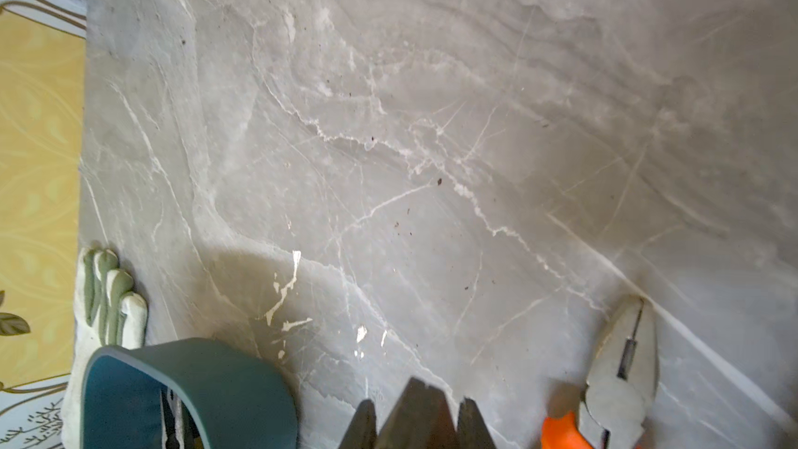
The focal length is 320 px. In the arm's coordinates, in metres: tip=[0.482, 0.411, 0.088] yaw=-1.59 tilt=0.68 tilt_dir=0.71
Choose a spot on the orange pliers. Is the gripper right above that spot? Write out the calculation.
Orange pliers: pixel (605, 430)
Where the gripper would land: (483, 346)
Error right in the image: about 0.053 m
Error up in the image: about -0.022 m
Image right, in the arm's axes = (cos(yaw), sin(yaw)) = (cos(-1.59), sin(-1.59)) = (-0.019, -1.000)
Image up, in the arm's axes = (-sin(yaw), cos(yaw)) = (1.000, -0.019)
Move = error right * image right + error up * image up = 0.053 * (-0.019, -1.000) + (-0.022) * (1.000, -0.019) = (-0.023, -0.053) m
Target = tip + move = (0.482, 0.411) + (-0.023, -0.053) = (0.459, 0.358) m
Length of the move = sqrt((-0.023)^2 + (-0.053)^2) = 0.058 m
Lined up (within 0.02 m)? 0.058 >= 0.02, so no
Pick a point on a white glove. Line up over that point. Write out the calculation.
White glove: pixel (109, 309)
Where the gripper would land: (483, 346)
Error right in the image: about -0.376 m
Error up in the image: about -0.015 m, ignoring height (the point only appears above the landing spot because of the viewpoint)
Image right, in the arm's axes = (cos(yaw), sin(yaw)) = (cos(-1.59), sin(-1.59)) = (-0.019, -1.000)
Image up, in the arm's axes = (-sin(yaw), cos(yaw)) = (1.000, -0.019)
Move = error right * image right + error up * image up = -0.376 * (-0.019, -1.000) + (-0.015) * (1.000, -0.019) = (-0.008, 0.376) m
Target = tip + move = (0.482, 0.411) + (-0.008, 0.376) = (0.474, 0.787) m
Length of the move = sqrt((-0.008)^2 + 0.376^2) = 0.376 m
Lined up before the move (within 0.02 m)? 0.376 >= 0.02, so no
